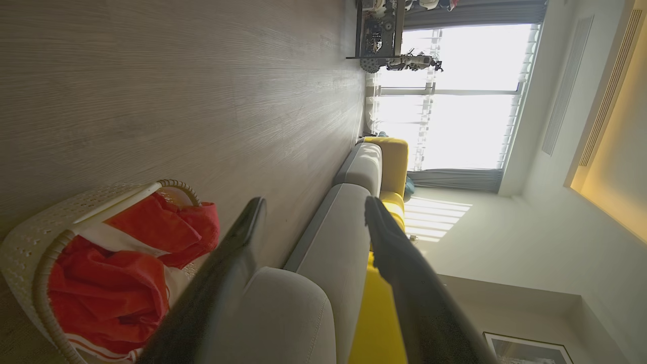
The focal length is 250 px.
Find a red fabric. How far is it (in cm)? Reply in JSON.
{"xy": [108, 300], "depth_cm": 31.8}
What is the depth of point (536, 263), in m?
2.513
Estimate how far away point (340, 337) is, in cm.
95.3
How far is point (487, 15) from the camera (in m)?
3.081
